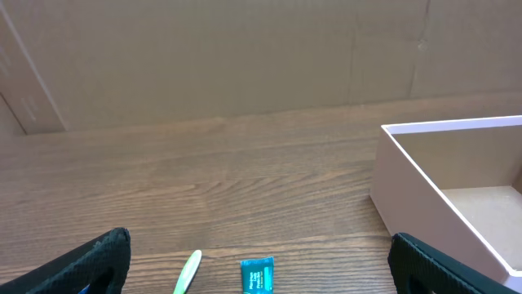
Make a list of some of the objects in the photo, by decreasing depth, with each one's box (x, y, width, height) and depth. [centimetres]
1. white open box: [371, 116, 151, 176]; 34.4 cm
2. green and white marker: [173, 250, 29, 44]; 26.3 cm
3. blue packet: [241, 257, 33, 37]; 25.3 cm

